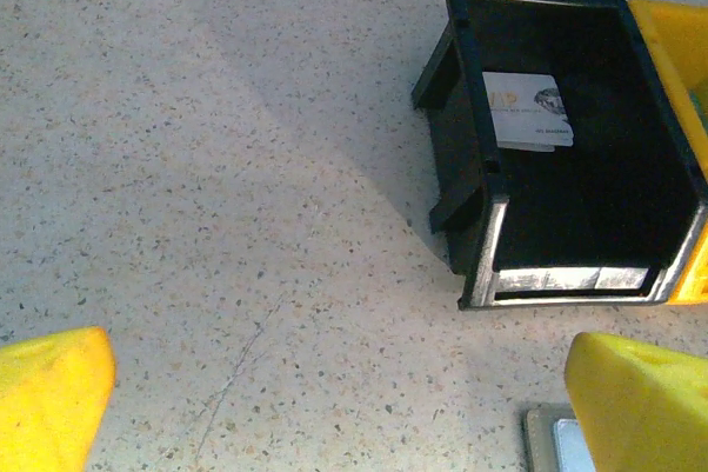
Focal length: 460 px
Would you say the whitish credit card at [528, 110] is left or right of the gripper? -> Right
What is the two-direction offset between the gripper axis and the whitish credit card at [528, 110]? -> Right by 13.2 centimeters; down by 2.3 centimeters
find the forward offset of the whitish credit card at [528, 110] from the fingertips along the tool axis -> 24.3 centimeters
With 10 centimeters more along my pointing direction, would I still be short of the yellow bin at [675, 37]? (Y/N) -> Y
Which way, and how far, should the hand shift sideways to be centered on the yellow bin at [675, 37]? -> Right by 22.2 centimeters
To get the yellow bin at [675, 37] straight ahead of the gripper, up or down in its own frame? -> Up
